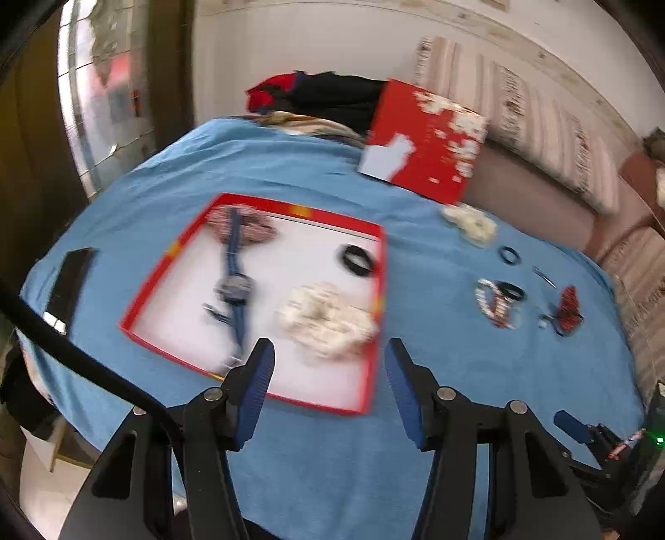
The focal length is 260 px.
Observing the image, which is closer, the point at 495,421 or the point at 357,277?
the point at 495,421

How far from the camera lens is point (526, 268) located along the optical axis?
428 mm

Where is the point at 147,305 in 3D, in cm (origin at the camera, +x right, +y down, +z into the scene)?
(-21.6, 3.2, 24.3)

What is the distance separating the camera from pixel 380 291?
0.949 feet

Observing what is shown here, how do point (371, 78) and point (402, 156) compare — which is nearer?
point (402, 156)

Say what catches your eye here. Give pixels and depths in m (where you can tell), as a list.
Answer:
- black ring band (357, 258)
- pink scrunchie (255, 227): 0.331 m
- cream scrunchie (328, 317): 0.256 m
- sofa (540, 195): 0.499 m
- red-rimmed white tray (166, 265): 0.273 m
- blue watch (236, 286): 0.274 m

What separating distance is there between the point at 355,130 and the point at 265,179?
1.038ft

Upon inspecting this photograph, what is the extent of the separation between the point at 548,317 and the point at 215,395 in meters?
0.518

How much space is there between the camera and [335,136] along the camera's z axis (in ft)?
1.922

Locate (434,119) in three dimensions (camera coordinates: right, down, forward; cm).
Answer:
(21.9, -33.4, 43.1)

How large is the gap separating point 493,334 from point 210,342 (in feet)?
1.214

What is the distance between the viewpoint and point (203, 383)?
0.213 metres

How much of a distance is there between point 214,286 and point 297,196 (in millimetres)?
228

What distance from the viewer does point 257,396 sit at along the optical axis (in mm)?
85

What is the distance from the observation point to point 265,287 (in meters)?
0.295

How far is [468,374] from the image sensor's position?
0.872 ft

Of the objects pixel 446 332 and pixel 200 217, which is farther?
pixel 200 217

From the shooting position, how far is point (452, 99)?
42.6 centimetres
